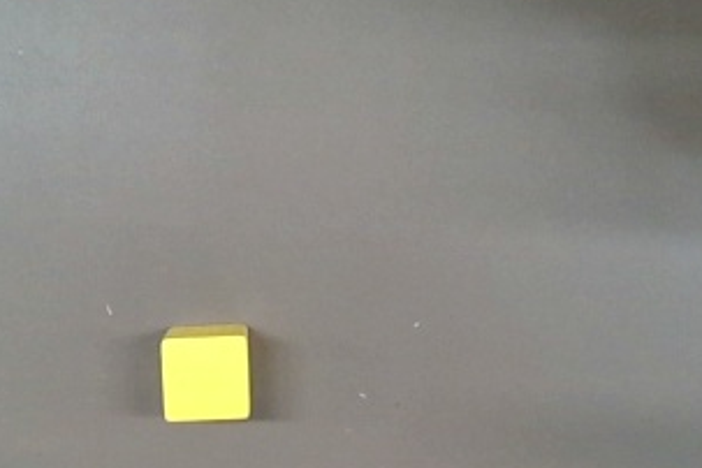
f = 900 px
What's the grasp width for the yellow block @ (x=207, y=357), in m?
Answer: ~0.049 m.
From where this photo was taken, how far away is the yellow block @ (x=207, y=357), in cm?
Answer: ~51.7 cm.
